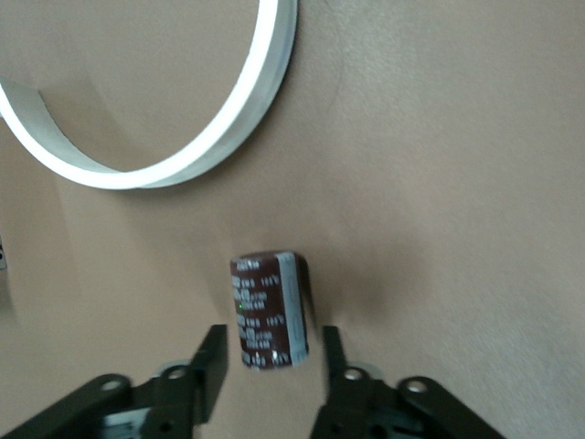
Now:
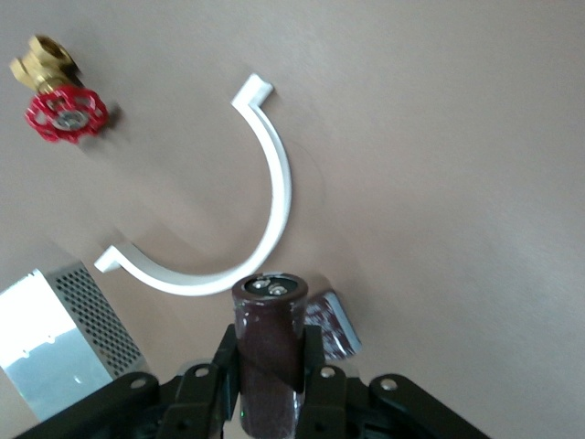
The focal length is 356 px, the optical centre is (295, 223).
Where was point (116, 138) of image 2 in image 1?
out of view
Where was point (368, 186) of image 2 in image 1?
[412, 98]
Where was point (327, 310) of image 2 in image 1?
[271, 276]
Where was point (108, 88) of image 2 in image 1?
out of view
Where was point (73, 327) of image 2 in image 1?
out of view
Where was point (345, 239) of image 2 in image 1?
[344, 178]
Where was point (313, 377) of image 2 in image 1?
on the gripper
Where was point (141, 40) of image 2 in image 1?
out of view
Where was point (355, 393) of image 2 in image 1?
on the gripper
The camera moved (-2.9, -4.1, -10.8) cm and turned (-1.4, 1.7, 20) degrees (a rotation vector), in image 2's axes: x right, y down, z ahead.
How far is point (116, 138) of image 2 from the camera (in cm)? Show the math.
In image 1: out of view, so can't triangulate
Estimated depth ≈ 28.3 cm
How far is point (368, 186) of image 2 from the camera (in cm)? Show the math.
In image 1: (412, 98)
Lens distortion: small
Corrected for the turn = (412, 98) rotated by (1.4, -1.7, -20) degrees = (351, 58)
Parallax in y = 58 - 186 = -128 px
Pixels from centre = 58 - 223 = -165 px
Depth = (focal length · move down - pixels from centre · move ahead) / parallax = (356 · (-4.1) - (-165) · (-10.8)) / (-128) = (-1459.6 - 1782) / (-128) = -3241.6 / (-128) = 25.3 cm
